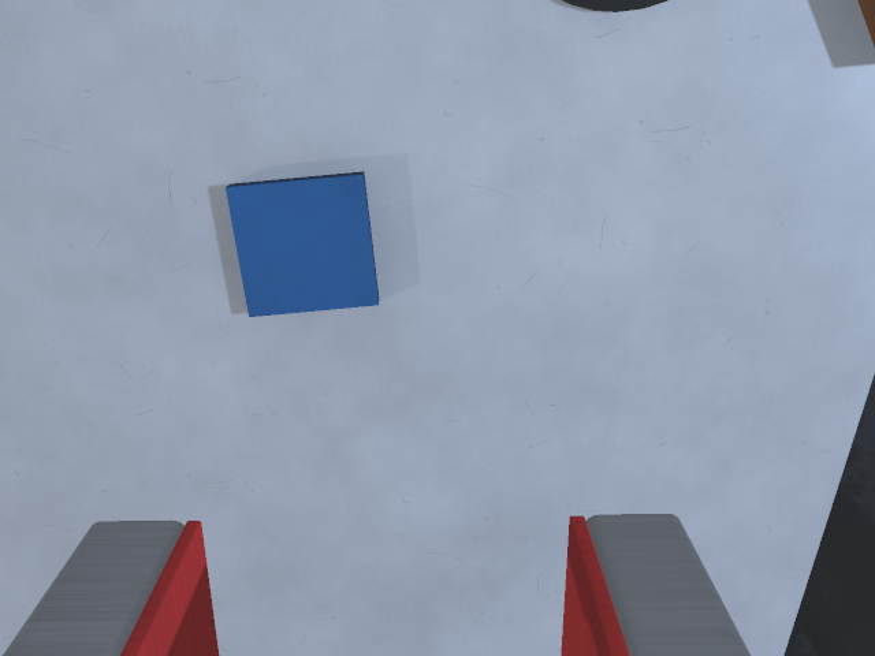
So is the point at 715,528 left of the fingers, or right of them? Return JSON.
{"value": "right"}
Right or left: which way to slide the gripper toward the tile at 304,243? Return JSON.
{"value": "left"}
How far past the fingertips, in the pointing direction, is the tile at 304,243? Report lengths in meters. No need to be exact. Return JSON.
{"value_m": 0.21}
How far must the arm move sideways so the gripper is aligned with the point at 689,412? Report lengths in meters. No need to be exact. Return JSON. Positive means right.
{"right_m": 0.12}
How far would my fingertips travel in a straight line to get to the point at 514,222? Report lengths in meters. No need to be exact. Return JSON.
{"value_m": 0.22}
